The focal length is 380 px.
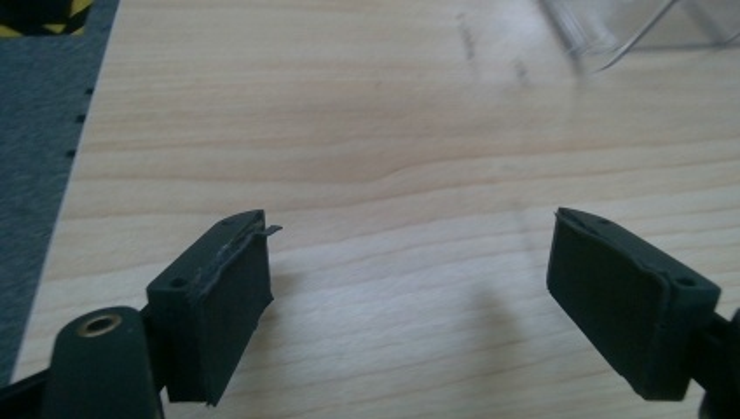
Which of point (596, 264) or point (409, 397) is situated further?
point (409, 397)

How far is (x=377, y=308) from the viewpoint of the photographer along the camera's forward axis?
0.113 meters

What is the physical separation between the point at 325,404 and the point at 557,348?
0.230 ft

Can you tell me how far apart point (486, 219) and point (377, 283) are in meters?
0.045

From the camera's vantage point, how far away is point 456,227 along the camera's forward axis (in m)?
0.129

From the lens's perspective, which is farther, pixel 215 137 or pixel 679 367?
pixel 215 137

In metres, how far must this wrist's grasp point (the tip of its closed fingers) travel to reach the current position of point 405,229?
0.013

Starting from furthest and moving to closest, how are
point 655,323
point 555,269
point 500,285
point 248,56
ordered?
1. point 248,56
2. point 500,285
3. point 555,269
4. point 655,323

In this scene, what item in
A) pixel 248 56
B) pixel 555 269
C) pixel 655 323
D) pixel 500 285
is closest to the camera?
pixel 655 323

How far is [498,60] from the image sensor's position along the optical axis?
0.170 m

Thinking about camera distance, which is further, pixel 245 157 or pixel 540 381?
pixel 245 157

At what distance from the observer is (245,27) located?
0.164 meters

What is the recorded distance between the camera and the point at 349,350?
0.107 m

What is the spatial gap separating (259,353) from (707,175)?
0.593ft

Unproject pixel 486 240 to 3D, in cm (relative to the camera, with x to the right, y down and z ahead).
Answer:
(3.9, 1.0, 12.8)

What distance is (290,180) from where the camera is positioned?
131 millimetres

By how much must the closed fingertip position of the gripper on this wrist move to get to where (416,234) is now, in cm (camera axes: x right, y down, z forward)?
(0.6, 0.1, 1.2)

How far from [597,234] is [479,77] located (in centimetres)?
10.4

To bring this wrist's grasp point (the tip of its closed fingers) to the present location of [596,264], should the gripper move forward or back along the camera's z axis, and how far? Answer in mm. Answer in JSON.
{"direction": "back", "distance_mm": 33}

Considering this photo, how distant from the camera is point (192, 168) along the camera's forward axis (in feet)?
0.424

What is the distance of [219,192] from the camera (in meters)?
0.126

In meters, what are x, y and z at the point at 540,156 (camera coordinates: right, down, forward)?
(0.066, -0.021, 0.147)

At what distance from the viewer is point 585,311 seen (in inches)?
3.27

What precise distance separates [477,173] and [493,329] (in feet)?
0.184

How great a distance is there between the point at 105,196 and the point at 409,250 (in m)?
0.100

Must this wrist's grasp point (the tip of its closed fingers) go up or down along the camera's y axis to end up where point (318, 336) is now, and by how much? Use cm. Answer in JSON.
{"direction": "down", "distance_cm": 2.9}

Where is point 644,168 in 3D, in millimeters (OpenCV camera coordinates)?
(109, -16, 149)
